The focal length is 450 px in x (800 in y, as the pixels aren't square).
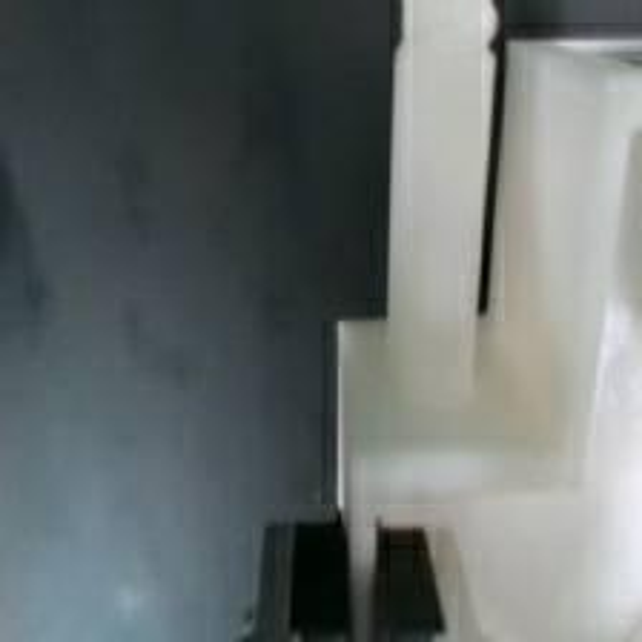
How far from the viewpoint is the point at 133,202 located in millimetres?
132

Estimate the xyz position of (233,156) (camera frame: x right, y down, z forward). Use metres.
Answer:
(-0.026, -0.026, 0.129)

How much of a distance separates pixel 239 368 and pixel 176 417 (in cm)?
2.3

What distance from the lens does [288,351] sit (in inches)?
5.55

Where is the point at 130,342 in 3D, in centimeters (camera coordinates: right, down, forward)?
(-6.0, 0.5, 14.1)

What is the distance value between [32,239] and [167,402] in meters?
0.047

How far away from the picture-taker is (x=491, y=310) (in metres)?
0.141

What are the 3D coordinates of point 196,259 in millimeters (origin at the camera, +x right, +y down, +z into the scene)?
(-39, -10, 135)

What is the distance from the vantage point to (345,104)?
12.6 centimetres

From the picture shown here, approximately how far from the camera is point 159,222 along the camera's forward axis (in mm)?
133

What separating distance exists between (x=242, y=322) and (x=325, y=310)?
26 mm

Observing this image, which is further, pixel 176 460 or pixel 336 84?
pixel 176 460

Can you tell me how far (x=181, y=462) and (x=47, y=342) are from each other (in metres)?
0.046

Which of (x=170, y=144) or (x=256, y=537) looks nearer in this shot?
(x=170, y=144)

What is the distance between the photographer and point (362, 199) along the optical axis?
0.430 ft

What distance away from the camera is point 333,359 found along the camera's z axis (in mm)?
142

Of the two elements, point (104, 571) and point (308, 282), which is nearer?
point (308, 282)

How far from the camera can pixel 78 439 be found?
5.82 inches

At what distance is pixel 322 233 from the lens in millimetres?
133

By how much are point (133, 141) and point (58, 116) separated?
0.81 inches

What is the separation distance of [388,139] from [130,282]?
8.0cm
